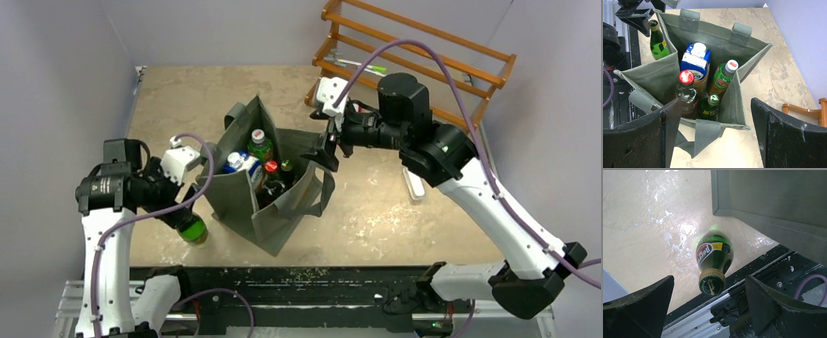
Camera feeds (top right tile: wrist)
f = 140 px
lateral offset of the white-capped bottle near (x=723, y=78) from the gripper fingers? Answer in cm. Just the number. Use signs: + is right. 1.9
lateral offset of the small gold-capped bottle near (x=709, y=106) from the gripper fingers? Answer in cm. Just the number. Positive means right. -2.0
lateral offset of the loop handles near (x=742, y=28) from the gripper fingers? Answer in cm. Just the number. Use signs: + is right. 5.4
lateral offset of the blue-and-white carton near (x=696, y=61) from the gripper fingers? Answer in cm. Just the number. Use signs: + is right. -4.7
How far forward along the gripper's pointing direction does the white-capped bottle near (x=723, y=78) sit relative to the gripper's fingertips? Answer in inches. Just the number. 6.5
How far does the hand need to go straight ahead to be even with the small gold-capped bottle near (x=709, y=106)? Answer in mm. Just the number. 106
